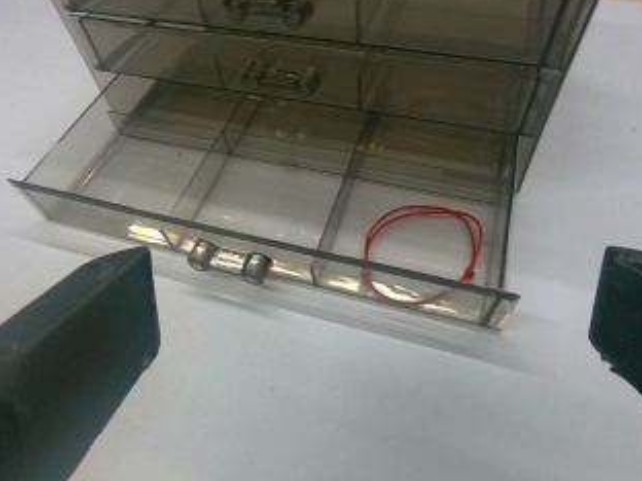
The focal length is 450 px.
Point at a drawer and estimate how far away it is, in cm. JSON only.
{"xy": [175, 134], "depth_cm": 26.3}
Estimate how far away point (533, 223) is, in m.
0.213
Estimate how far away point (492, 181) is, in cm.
22.9
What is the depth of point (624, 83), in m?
0.272
